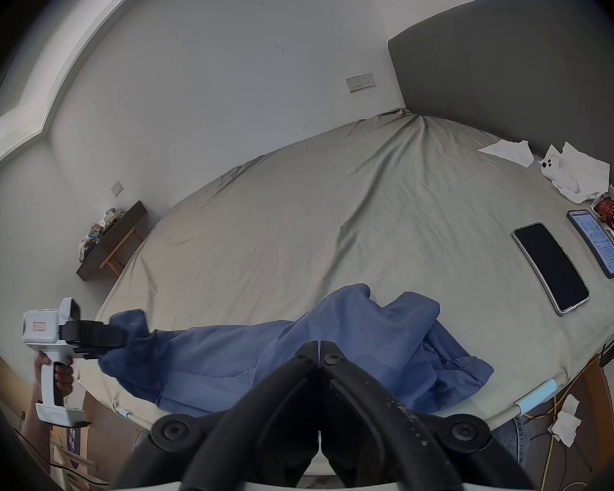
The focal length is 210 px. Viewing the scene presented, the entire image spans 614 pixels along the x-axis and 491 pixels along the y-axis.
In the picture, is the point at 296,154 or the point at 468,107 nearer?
the point at 468,107

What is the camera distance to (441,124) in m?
0.68

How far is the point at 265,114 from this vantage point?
1.19m

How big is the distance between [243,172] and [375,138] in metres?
0.78

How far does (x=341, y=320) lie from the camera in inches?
7.74

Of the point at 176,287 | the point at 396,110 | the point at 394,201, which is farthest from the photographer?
the point at 396,110

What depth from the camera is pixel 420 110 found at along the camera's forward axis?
3.008 feet

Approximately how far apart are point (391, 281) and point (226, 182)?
1197 mm

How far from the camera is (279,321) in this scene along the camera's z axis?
26.0 cm

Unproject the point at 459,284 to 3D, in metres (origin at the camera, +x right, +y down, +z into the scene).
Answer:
(0.196, 0.049, 0.219)

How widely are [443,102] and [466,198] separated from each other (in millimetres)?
727

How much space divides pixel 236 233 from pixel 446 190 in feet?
1.77

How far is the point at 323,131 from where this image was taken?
1.26 meters

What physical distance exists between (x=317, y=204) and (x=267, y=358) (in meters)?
0.39

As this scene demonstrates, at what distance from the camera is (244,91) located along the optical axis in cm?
107.7

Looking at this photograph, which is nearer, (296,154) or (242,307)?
(242,307)

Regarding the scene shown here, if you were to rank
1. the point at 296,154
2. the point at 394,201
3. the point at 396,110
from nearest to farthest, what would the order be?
the point at 394,201
the point at 296,154
the point at 396,110

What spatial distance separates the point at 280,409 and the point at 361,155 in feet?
2.43

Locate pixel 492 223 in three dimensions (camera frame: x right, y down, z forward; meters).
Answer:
(0.307, -0.041, 0.254)

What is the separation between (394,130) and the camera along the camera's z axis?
0.77m

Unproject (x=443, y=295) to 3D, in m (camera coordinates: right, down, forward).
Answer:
(0.170, 0.062, 0.219)

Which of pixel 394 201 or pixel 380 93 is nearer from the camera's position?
pixel 394 201

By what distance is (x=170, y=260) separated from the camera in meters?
0.67
